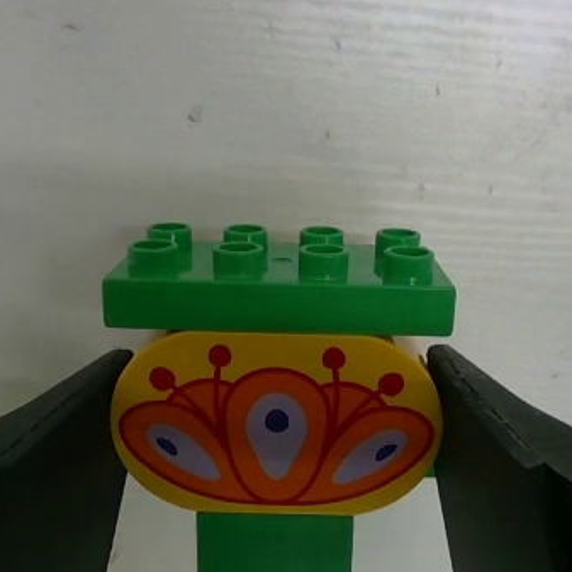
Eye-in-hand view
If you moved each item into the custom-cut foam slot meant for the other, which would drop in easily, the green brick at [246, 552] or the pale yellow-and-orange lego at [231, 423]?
the green brick
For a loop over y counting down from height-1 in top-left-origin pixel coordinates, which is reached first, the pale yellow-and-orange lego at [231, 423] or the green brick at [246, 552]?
the green brick
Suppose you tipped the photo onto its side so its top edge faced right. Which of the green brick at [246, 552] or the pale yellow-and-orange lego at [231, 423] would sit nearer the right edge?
the pale yellow-and-orange lego
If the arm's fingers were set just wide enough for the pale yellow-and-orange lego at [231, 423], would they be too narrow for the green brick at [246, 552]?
no
